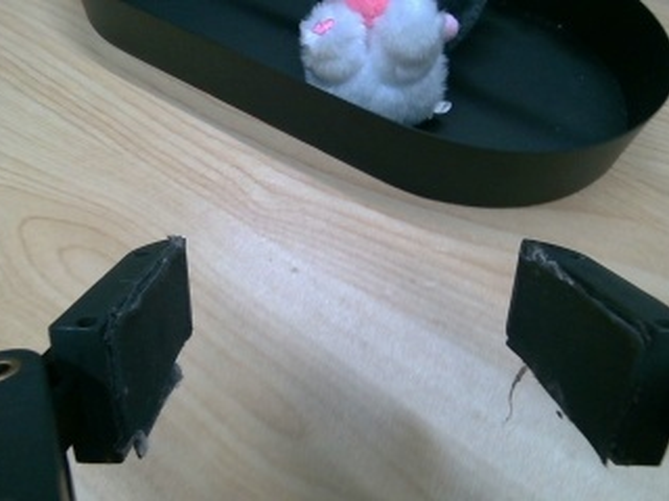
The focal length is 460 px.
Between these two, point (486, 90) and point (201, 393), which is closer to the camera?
point (201, 393)

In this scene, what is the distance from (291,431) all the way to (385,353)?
36 millimetres

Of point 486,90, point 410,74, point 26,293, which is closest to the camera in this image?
point 26,293

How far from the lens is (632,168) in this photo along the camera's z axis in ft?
0.637

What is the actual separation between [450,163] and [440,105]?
48 millimetres

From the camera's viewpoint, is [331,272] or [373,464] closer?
[373,464]

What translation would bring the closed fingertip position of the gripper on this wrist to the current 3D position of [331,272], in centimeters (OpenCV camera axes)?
(-0.5, 0.1, 4.3)

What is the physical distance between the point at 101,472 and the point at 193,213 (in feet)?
0.289

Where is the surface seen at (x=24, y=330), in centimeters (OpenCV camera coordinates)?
(-9.7, 2.5, 13.6)

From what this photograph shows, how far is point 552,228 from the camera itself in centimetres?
17.3

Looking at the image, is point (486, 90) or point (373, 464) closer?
point (373, 464)

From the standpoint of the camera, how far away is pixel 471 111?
0.204m

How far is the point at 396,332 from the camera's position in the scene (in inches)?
5.70

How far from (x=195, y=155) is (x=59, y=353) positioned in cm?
13.1

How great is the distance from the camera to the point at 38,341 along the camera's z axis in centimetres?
13.5

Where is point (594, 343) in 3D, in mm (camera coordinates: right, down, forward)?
(42, 15, 75)

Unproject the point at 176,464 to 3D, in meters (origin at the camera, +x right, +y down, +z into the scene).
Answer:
(-0.042, 0.057, 0.119)

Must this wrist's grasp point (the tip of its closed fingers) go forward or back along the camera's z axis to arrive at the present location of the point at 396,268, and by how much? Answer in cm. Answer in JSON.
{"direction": "forward", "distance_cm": 4.6}

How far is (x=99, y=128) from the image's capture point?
18.7 centimetres

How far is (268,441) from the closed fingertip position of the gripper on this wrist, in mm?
52

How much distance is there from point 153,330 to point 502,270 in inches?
4.83

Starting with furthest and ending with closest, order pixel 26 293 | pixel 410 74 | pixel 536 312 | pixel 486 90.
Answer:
pixel 486 90
pixel 410 74
pixel 26 293
pixel 536 312

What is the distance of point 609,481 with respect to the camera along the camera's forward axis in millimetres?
126

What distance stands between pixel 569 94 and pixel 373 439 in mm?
181

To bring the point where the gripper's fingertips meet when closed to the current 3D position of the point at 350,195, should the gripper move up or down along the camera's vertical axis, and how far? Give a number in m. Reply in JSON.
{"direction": "up", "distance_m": 0.028}

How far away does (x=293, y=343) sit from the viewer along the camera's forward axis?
141 mm

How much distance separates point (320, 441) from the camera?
0.411ft
